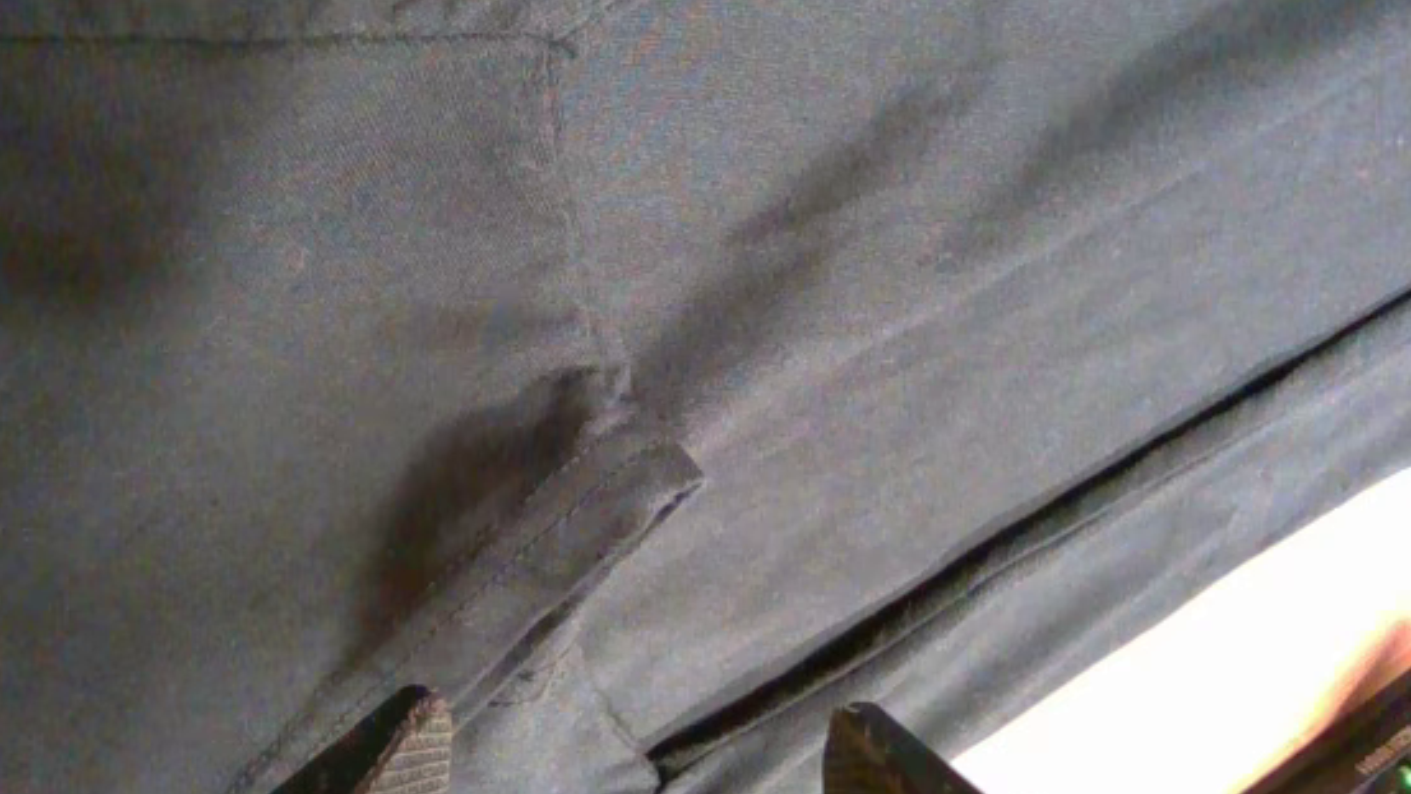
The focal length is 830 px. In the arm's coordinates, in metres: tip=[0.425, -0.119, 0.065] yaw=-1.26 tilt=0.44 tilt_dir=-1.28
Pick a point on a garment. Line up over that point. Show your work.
Garment: pixel (672, 358)
Spot straight below the gripper: (474, 459)
Offset right in the image ~ 0.040 m
Offset up in the image ~ 0.013 m
Image right, in the arm's axes = (cos(yaw), sin(yaw)) = (cos(-1.26), sin(-1.26)) = (0.306, -0.952)
Image up, in the arm's axes = (-sin(yaw), cos(yaw)) = (0.952, 0.306)
Move = offset right * image right + offset up * image up = 0.040 * (0.306, -0.952) + 0.013 * (0.952, 0.306) = (0.025, -0.034) m
Target = tip + move = (0.425, -0.119) + (0.025, -0.034) = (0.450, -0.153) m
Distance to move = sqrt(0.025**2 + (-0.034)**2) = 0.042 m
Lined up before moving (within 0.02 m)? 0.042 >= 0.02, so no
